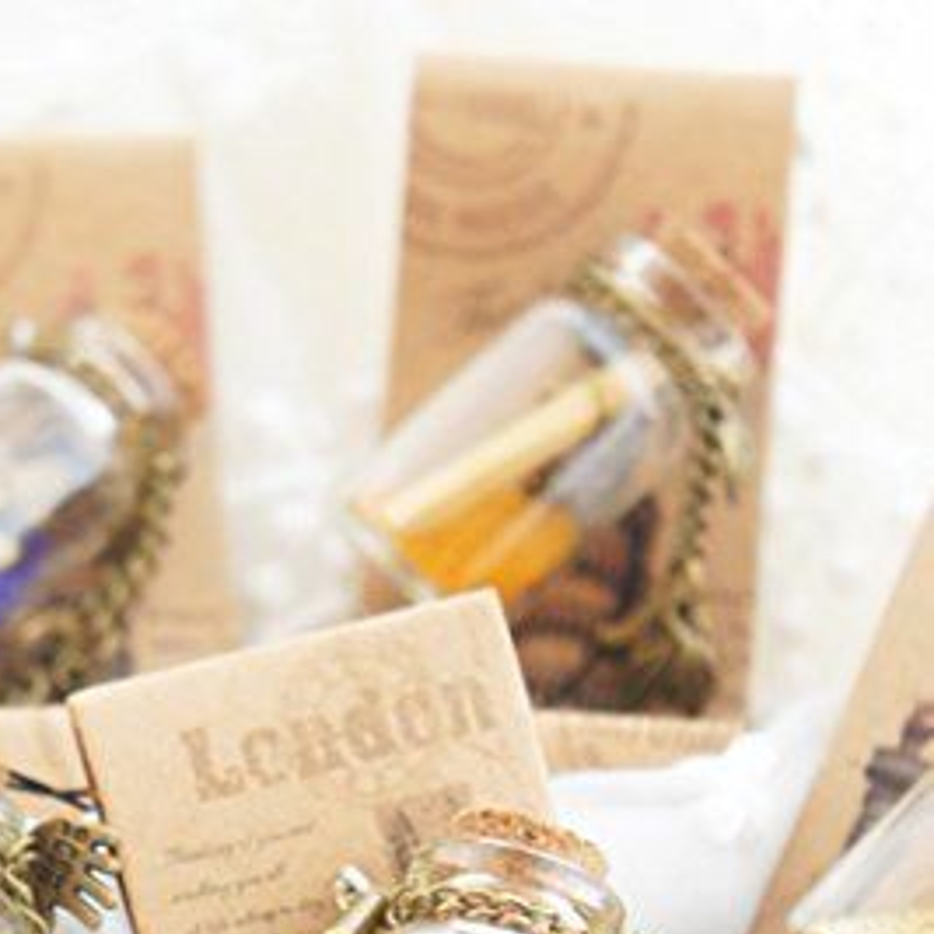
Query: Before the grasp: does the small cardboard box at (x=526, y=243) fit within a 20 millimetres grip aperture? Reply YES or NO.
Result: NO
